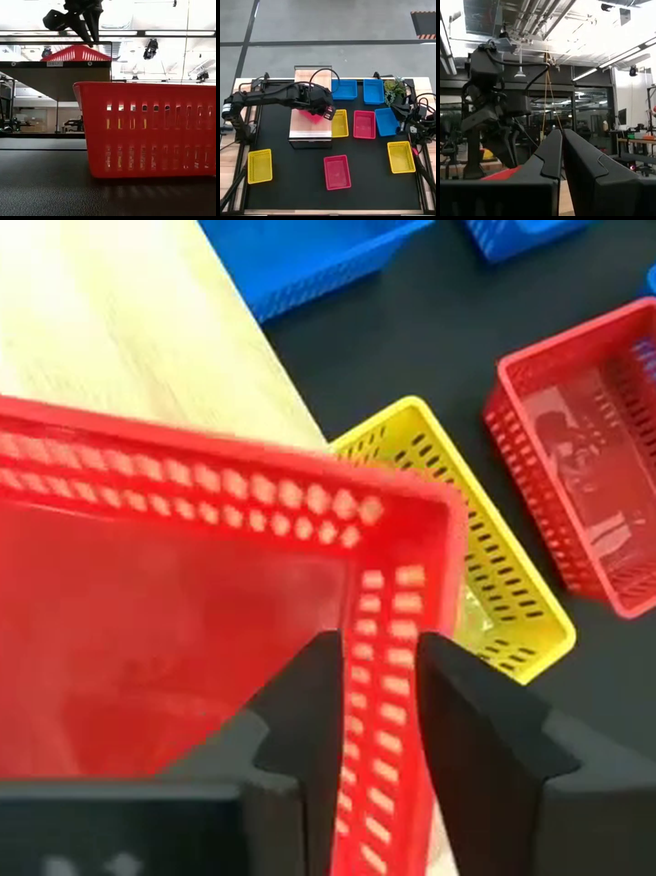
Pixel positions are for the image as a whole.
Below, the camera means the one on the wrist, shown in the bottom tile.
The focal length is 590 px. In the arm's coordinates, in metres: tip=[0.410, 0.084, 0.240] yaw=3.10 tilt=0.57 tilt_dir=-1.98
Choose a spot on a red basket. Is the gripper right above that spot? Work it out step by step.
Red basket: pixel (86, 622)
Going straight down, the gripper lands at: (255, 658)
Gap right in the picture ≈ -0.065 m
Gap up in the picture ≈ 0.009 m
Picture right, in the arm's axes = (cos(yaw), sin(yaw)) = (cos(3.10), sin(3.10)) = (-0.999, 0.042)
Picture up, in the arm's axes = (-sin(yaw), cos(yaw)) = (-0.042, -0.999)
Move = gap right · picture right + gap up · picture up = -0.065 · (-0.999, 0.042) + 0.009 · (-0.042, -0.999) = (0.065, -0.012) m
Goal = tip + move = (0.410, 0.084) + (0.065, -0.012) = (0.475, 0.072) m
Length of the move = √(0.065² + (-0.012)²) = 0.066 m
Lined up (within 0.02 m)? 0.066 ≥ 0.02, so no
